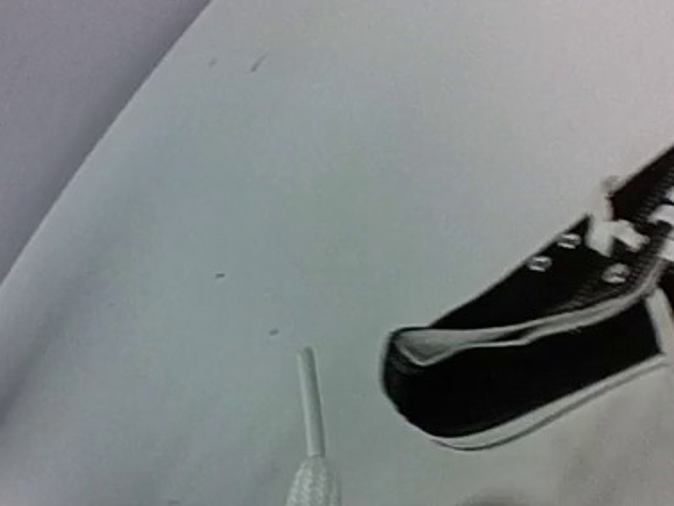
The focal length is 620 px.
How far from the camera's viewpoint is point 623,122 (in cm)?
31.6

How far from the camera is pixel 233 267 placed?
1.321ft

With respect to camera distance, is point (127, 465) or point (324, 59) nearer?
point (127, 465)

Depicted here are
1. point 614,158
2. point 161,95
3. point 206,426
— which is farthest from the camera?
point 161,95

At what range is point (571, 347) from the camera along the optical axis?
0.236m

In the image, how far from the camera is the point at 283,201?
0.410 metres

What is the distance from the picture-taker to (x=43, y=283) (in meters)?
0.513

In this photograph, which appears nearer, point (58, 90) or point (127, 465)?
point (127, 465)

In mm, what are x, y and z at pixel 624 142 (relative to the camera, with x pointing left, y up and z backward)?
(-157, 63, -310)

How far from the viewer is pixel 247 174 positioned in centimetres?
44.3

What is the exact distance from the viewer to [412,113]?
1.296ft

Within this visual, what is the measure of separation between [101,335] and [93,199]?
0.158 meters

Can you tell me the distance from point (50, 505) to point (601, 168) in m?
0.417

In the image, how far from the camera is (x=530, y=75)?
14.34 inches

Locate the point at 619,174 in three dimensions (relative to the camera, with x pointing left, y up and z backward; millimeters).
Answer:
(-149, 44, -302)

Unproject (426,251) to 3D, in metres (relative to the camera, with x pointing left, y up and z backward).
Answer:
(-0.049, 0.001, -0.337)

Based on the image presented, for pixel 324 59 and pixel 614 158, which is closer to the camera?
pixel 614 158

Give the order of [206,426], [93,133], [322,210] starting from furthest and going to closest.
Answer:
[93,133], [322,210], [206,426]

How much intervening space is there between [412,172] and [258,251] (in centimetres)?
11.2

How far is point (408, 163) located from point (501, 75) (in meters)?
0.085

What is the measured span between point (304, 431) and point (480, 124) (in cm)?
20.7

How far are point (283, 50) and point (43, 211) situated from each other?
0.300m

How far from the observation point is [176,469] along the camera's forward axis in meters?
0.344
